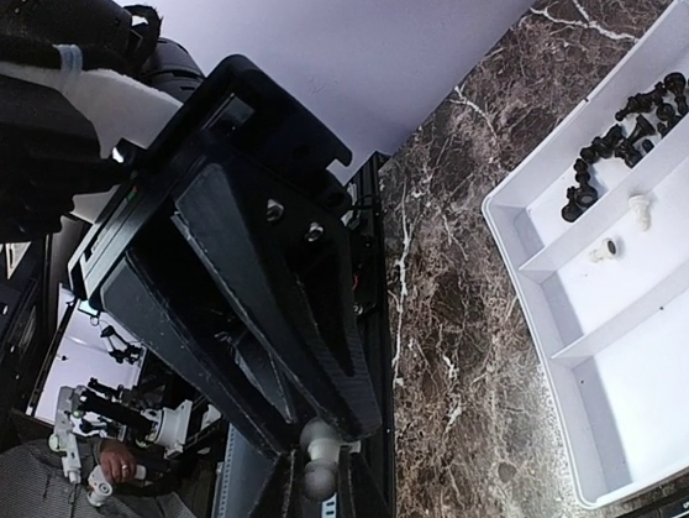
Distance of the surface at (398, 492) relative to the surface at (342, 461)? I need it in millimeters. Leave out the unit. 330
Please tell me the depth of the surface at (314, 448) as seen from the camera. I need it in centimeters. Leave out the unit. 9.3
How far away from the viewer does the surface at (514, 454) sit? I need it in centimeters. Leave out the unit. 28.0
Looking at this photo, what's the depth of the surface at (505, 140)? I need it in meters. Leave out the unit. 0.431
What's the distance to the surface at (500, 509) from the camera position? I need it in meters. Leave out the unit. 0.264
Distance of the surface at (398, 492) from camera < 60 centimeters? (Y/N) Y.
